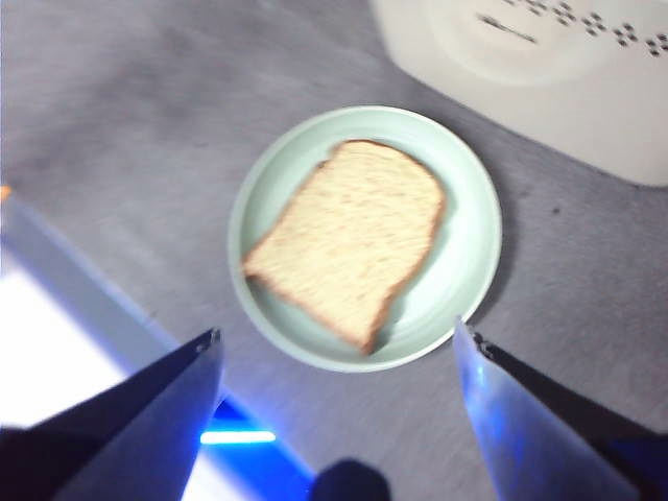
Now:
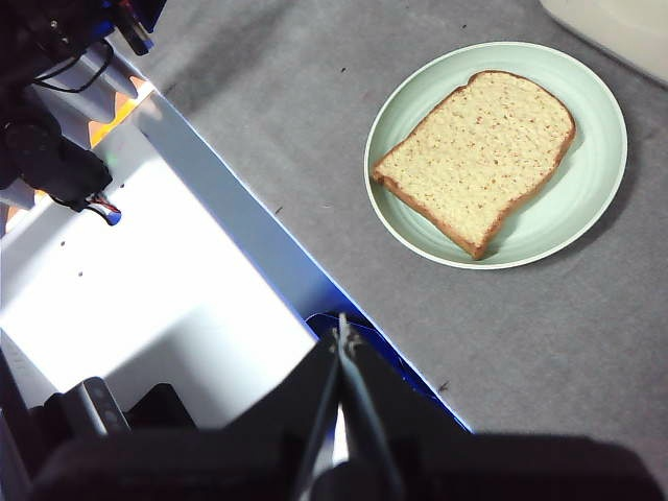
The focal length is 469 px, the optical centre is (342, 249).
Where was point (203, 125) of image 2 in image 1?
[57, 223]
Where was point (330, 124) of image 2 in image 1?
[195, 210]
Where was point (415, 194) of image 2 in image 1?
[290, 291]
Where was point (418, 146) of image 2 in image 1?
[287, 235]
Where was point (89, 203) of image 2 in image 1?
out of view
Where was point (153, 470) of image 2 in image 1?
on the gripper
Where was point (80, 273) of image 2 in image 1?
out of view
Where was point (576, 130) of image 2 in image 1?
[447, 198]
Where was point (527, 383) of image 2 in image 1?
[438, 488]
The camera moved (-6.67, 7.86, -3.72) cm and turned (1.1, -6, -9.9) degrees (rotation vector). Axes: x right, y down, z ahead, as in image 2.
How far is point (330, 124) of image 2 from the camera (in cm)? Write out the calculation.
Same point in image 1: (195, 210)
Lens distortion: small
Without the rotation = (195, 210) rotated by (-1.1, 6, 9.9) degrees = (255, 200)
Shift in y = 200 - 124 = 76 px
Pixels from centre = 200 - 249 = -49 px
Depth = (focal length × move down - pixels from centre × move ahead) / shift = (469 × 7.86 - (-49) × (-3.72)) / 76 = (3686.34 - 182.28) / 76 = 3504.06 / 76 = 46.1 cm
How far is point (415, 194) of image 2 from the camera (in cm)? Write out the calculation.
Same point in image 1: (290, 291)
Lens distortion: small
Without the rotation = (290, 291) rotated by (-1.1, 6, 9.9) degrees = (332, 294)
Shift in y = 294 - 194 = 100 px
Pixels from centre = 294 - 249 = 45 px
Depth = (focal length × move down - pixels from centre × move ahead) / shift = (469 × 7.86 - 45 × (-3.72)) / 100 = (3686.34 - (-167.4)) / 100 = 3853.74 / 100 = 38.5 cm
